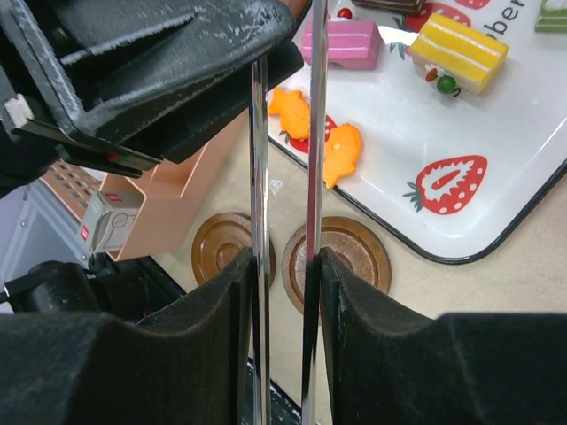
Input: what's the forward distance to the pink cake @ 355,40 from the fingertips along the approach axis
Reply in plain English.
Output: Along where the gripper points, the separation between its tips and the pink cake @ 355,40 is 22.6 cm.
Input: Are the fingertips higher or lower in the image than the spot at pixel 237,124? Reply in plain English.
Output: The fingertips are lower in the image.
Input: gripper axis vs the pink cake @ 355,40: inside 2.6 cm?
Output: no
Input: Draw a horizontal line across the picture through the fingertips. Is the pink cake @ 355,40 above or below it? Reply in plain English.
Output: The pink cake @ 355,40 appears above the fingertips in the picture.
